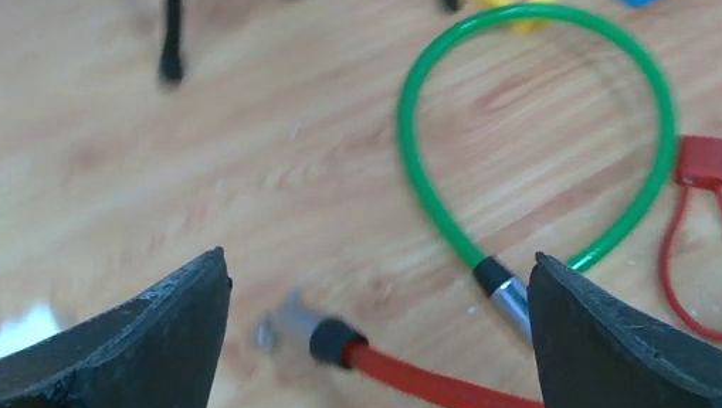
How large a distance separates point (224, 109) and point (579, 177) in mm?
253

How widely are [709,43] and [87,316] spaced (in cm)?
48.7

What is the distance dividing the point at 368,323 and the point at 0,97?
321mm

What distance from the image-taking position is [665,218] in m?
0.39

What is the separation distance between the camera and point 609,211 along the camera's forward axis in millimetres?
394

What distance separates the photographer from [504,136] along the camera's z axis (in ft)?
1.40

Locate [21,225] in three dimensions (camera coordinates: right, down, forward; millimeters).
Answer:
(-217, 14, 400)

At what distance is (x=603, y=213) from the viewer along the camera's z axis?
1.289 ft

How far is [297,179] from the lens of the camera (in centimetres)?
41.3

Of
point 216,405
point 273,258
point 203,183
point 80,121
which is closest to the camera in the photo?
point 216,405

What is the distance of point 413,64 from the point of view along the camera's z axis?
18.21 inches

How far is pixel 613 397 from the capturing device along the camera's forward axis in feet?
0.30

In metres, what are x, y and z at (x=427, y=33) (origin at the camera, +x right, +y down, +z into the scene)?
(0.053, -0.135, 0.479)

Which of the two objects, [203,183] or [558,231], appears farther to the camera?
[203,183]

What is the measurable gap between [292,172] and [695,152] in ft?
0.87

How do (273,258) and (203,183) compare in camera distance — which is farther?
(203,183)

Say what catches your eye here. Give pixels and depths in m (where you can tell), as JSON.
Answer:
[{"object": "green cable", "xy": [541, 10]}, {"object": "small red padlock", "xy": [705, 163], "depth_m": 0.387}, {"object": "red cable", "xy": [441, 386]}]

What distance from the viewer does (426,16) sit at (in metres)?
0.49
